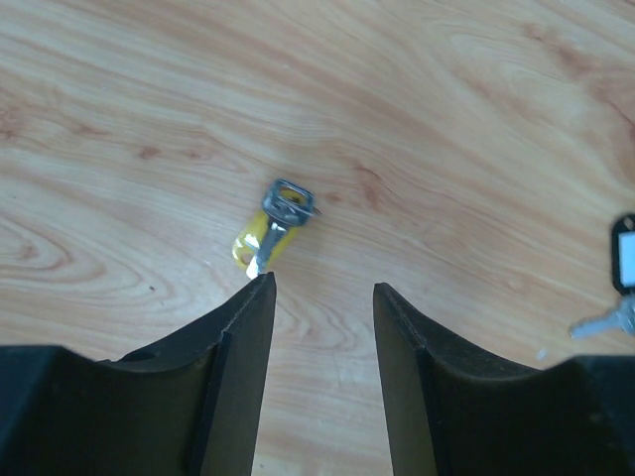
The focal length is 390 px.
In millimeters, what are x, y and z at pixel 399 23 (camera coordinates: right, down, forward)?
(40, -116, 204)

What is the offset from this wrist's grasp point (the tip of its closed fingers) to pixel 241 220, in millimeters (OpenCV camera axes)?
(-43, -30, 56)

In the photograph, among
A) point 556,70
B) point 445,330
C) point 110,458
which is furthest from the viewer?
point 556,70

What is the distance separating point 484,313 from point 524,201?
0.07 m

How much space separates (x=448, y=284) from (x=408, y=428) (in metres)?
0.14

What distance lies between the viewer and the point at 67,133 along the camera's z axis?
0.630ft

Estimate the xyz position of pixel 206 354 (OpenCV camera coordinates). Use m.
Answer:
(-0.023, 0.022, 0.076)

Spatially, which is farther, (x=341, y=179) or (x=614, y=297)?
(x=614, y=297)

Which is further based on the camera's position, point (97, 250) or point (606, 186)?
point (606, 186)

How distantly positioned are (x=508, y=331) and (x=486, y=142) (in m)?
0.11

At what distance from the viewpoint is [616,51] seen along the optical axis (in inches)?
8.60

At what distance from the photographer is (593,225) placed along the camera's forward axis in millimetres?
227

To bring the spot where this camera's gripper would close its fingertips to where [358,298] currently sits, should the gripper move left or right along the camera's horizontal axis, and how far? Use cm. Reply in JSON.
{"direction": "right", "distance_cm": 2.0}

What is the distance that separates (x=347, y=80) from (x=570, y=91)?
12.8cm

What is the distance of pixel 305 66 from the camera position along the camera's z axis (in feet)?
0.66

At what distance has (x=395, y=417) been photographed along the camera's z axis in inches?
4.04

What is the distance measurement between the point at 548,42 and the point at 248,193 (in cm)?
18.6

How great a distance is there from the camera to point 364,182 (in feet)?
0.69

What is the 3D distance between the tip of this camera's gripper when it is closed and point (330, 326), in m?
0.07

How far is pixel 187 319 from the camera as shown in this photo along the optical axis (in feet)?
0.68

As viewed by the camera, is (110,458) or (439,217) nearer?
(110,458)

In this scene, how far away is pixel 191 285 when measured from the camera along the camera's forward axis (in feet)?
0.68

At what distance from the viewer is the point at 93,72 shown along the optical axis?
0.625 ft

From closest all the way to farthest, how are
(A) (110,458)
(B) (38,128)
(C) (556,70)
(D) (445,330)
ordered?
(A) (110,458) < (D) (445,330) < (B) (38,128) < (C) (556,70)

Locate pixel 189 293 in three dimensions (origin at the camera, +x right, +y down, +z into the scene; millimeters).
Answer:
(-72, 27, 206)

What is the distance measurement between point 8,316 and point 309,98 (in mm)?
193

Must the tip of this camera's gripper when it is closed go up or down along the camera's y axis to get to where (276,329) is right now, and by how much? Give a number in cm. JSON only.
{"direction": "down", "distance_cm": 3.0}
